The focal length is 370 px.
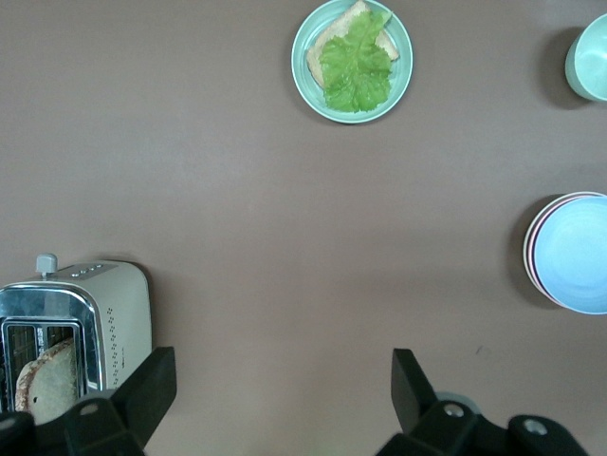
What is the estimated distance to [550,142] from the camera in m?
0.636

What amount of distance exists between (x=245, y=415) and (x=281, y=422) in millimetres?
69

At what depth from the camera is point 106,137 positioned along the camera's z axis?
2.051 ft

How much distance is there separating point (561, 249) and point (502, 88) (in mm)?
299

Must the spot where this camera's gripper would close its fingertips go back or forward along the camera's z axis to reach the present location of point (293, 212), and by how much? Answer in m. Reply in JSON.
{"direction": "forward", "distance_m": 0.479}

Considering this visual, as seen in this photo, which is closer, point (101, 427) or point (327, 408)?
point (101, 427)

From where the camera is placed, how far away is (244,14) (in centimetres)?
60.6

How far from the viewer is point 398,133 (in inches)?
24.84

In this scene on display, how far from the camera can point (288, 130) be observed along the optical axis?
2.060ft

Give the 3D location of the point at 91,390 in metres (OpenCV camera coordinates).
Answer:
(-0.297, 0.219, 0.503)

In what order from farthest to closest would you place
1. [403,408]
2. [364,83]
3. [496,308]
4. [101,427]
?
1. [496,308]
2. [364,83]
3. [403,408]
4. [101,427]

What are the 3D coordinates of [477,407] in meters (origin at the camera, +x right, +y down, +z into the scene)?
(0.324, 0.331, 0.690)

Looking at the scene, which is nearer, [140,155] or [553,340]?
[140,155]

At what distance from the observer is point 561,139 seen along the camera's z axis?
0.636 m

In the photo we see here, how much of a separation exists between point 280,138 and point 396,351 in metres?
0.531

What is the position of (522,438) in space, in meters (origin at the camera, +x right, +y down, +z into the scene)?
(0.056, 0.053, 0.094)

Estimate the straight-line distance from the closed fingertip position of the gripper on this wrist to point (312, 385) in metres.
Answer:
0.562

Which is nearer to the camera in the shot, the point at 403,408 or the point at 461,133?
the point at 403,408

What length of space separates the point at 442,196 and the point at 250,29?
43.1 cm

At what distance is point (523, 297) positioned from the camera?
66.7 centimetres

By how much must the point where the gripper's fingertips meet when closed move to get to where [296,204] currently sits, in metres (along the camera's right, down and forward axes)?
(-0.007, -0.110, 0.478)

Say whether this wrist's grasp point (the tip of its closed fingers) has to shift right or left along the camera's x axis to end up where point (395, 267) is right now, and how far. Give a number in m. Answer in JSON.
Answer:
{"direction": "right", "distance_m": 0.170}

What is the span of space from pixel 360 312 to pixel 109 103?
56.7cm

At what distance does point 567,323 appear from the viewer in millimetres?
674

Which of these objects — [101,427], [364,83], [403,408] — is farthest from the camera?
[364,83]

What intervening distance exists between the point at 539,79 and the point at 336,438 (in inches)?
29.14

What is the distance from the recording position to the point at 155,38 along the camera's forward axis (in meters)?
0.608
